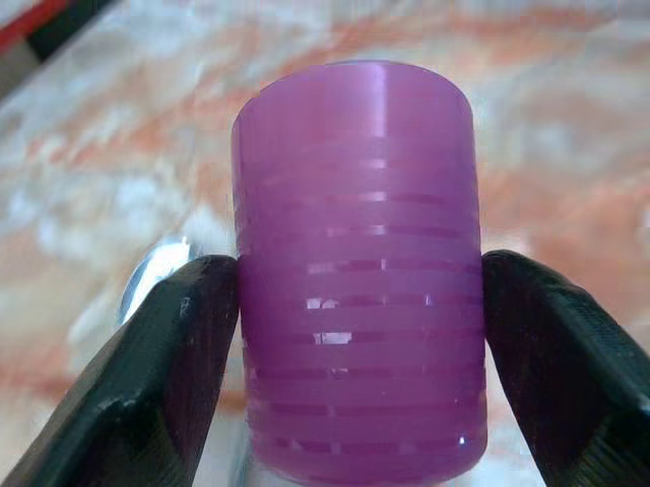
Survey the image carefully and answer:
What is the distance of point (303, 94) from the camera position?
0.294 feet

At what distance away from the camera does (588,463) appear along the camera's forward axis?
0.200 feet

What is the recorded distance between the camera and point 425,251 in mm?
84

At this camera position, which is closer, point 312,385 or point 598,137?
point 312,385

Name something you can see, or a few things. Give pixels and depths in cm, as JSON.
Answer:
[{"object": "purple ribbed cup", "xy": [358, 274], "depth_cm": 8.1}]

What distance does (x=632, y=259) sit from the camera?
0.201m

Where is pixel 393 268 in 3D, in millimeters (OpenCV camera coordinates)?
(13, 5, 81)

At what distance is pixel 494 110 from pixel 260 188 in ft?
0.814

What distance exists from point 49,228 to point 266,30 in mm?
272

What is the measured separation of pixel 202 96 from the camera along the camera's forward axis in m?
0.329

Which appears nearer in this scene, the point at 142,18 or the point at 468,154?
the point at 468,154

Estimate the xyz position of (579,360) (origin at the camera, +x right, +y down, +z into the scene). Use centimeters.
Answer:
(3.8, 1.8, 6.2)

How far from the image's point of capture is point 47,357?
7.43 inches

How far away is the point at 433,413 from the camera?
7.9 centimetres

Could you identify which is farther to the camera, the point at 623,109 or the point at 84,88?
the point at 84,88

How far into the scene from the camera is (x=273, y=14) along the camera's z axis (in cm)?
42.4

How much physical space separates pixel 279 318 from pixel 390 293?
0.077 feet

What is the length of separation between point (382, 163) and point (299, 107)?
22mm
